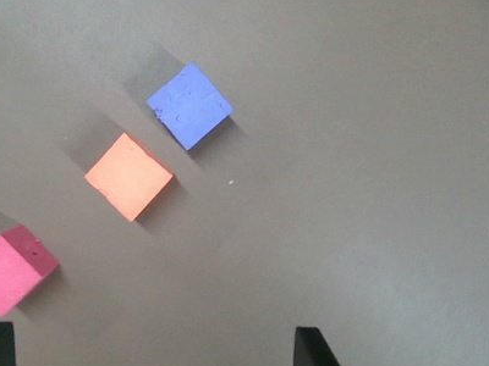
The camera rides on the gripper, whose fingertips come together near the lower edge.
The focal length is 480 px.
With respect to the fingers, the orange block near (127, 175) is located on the left.
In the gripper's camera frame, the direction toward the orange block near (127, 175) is up.
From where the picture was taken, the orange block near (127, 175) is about 45.3 cm away.
